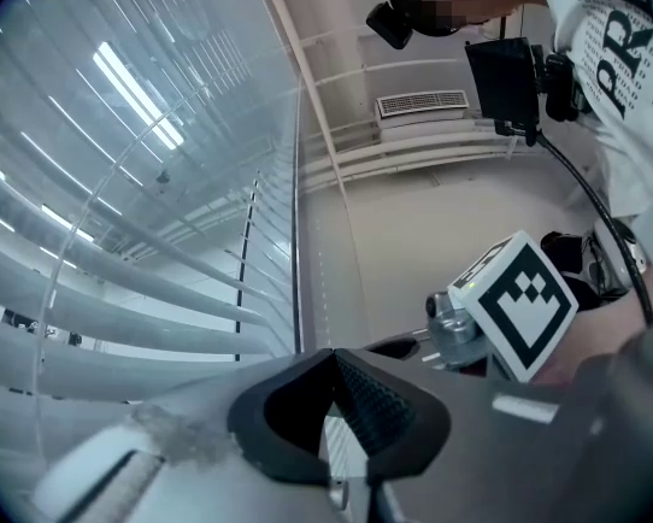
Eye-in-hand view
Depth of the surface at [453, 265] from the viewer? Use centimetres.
141.2 cm
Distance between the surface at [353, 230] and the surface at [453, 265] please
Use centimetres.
98.0 cm
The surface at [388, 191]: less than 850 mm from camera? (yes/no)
no
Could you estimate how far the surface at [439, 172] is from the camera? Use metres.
1.891 m
